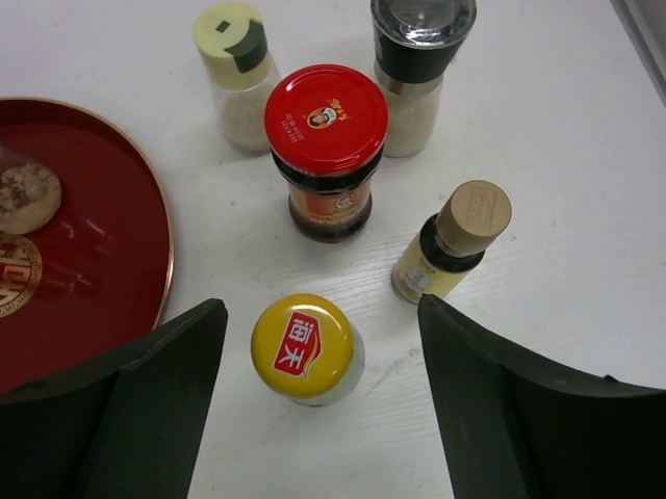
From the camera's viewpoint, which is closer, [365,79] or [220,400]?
[365,79]

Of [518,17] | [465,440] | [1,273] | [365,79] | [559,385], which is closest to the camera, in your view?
[559,385]

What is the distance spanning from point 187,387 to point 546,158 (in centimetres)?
35.4

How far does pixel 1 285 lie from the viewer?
12.72 inches

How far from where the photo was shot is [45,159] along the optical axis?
35.5 cm

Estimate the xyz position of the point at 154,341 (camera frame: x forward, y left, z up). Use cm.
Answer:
(10.1, 4.5, -2.2)

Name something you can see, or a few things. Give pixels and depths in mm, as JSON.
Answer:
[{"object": "yellow-capped jar", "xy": [307, 348], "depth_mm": 143}, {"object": "grey-capped grinder", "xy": [416, 62], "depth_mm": 247}, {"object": "gold-capped bottle", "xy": [458, 239], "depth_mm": 187}, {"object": "red-capped jar", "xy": [326, 146], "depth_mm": 210}, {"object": "yellow-green-capped shaker", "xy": [237, 73], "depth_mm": 273}]

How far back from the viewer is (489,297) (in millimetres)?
322

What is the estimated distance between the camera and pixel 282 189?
0.35 m

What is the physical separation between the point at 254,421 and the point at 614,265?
1.015 feet

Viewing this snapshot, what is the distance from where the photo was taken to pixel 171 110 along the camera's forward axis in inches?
14.65

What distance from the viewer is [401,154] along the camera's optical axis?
13.75 inches

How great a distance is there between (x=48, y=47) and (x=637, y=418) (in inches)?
20.32

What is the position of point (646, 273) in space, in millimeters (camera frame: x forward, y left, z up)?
(327, -252, -17)

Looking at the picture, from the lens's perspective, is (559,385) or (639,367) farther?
(639,367)

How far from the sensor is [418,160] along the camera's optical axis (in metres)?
0.36

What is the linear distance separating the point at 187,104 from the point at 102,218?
0.420ft

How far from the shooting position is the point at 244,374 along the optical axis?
307mm
